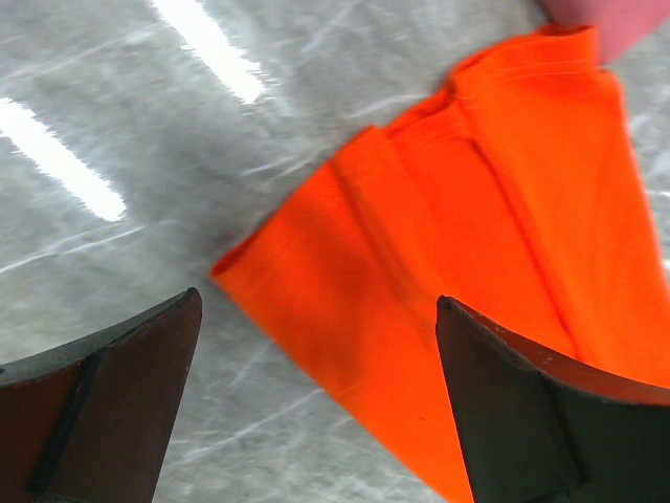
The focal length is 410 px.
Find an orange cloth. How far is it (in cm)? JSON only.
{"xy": [496, 199], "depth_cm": 22.9}
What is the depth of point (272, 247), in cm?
19.9
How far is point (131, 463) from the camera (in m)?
0.100
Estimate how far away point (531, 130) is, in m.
0.218
